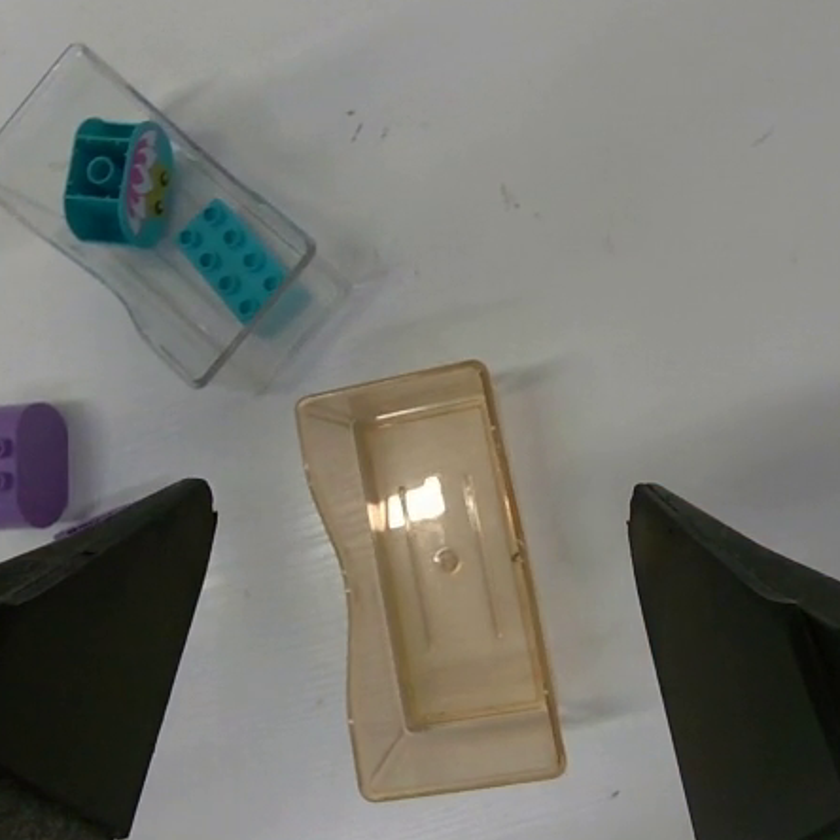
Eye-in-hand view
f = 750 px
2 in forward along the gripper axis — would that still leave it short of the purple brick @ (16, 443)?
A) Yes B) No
A)
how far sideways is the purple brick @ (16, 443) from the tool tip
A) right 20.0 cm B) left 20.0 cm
B)
